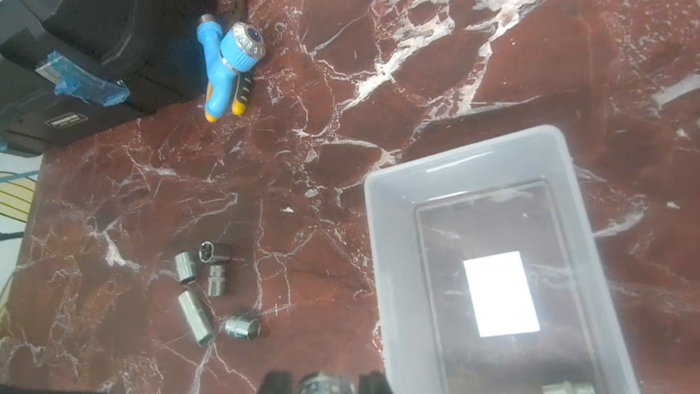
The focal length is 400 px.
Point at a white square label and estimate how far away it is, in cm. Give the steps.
Pixel: (499, 293)
Edges: (472, 302), (529, 289)
Size in the image = √((529 - 472)² + (302 - 289)²) = 58 px
True size ≈ 3.6 cm
Depth = focal length × true size / size in the image = 400 × 3.6 / 58 = 24.8 cm
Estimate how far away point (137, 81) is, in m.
0.41
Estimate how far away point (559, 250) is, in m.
0.25
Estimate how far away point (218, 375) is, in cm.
35.9
